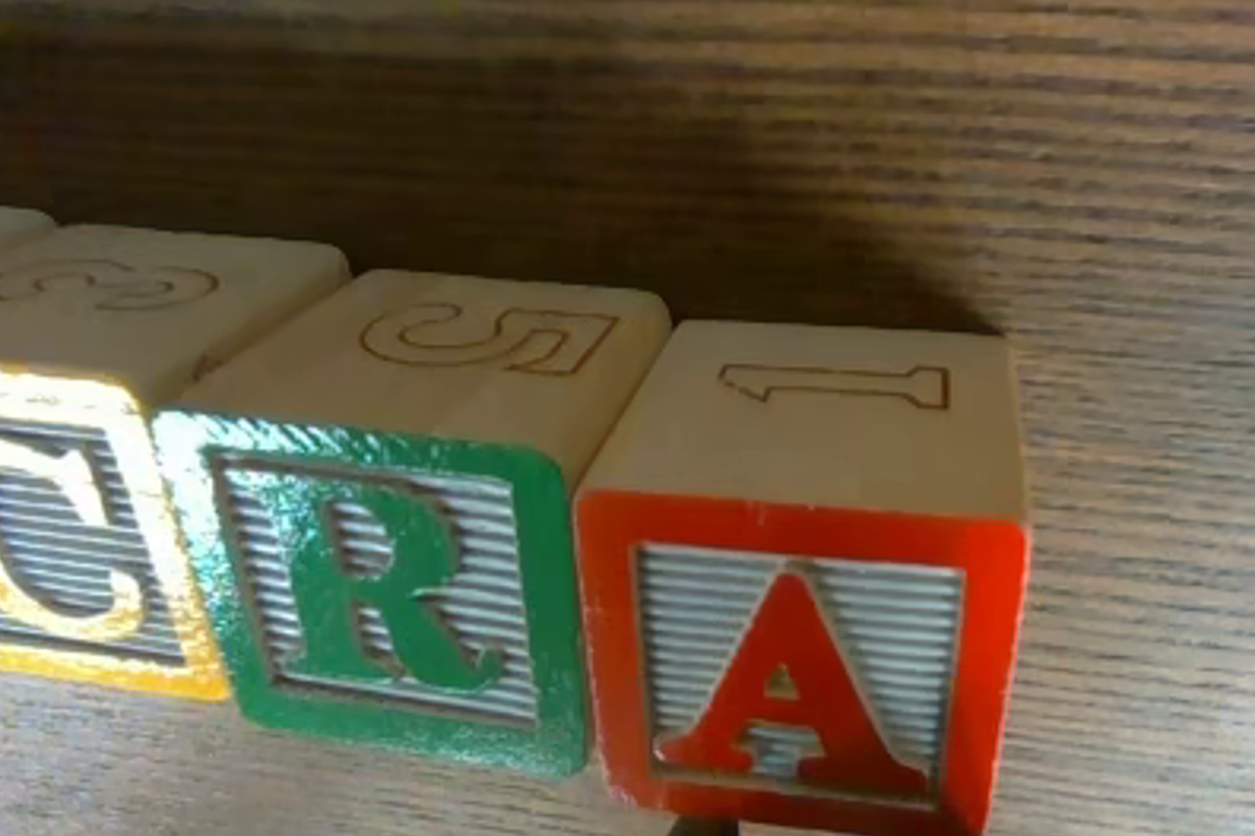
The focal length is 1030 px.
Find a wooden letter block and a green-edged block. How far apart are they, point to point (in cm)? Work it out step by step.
Wooden letter block: pixel (378, 451), depth ≈ 6.9 cm
Green-edged block: pixel (359, 530), depth ≈ 7.3 cm
Offset in the image plane ≈ 0.6 cm
Depth offset = 7.3 - 6.9 = 0.4 cm
Straight-line distance = √(offset in the image plane² + depth offset²) = √(0.6² + 0.4²) = 0.7 cm
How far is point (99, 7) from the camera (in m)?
0.089
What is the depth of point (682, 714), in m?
0.075
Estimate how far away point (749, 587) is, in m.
0.069
